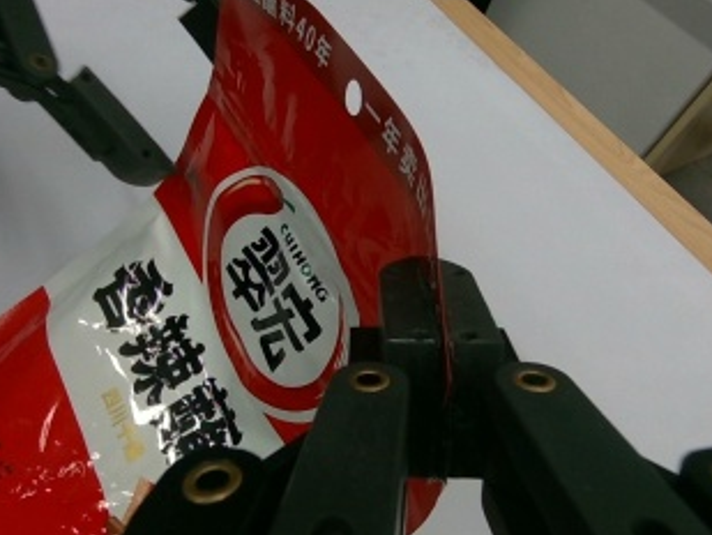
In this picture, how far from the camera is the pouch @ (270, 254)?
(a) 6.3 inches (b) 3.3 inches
a
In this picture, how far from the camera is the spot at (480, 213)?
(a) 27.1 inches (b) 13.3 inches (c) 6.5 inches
b
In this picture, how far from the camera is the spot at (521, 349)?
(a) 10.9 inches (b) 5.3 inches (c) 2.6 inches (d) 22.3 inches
a
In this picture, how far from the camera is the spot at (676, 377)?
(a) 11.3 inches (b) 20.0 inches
a
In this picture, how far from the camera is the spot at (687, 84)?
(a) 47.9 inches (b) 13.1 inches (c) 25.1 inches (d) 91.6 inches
a
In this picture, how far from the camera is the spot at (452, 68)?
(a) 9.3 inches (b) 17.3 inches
b
